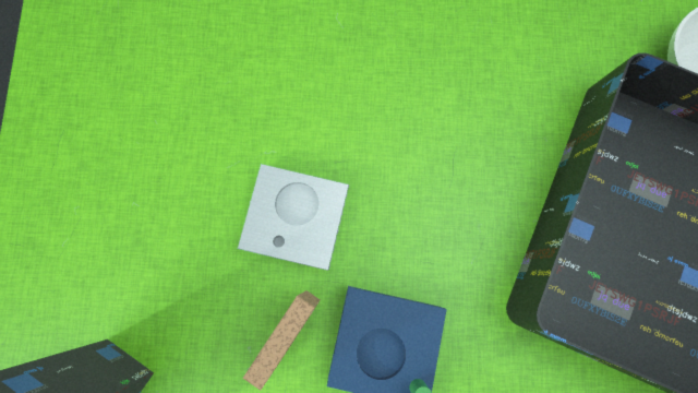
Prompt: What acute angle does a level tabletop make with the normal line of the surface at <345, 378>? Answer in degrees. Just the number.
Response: 90

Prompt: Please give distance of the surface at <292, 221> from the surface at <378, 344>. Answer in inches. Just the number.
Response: 5

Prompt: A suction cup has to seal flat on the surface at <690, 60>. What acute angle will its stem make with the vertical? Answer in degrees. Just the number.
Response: 0

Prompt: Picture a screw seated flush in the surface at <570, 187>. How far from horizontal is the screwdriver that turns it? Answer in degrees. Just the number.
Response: 0

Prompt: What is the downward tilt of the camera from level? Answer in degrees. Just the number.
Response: 81

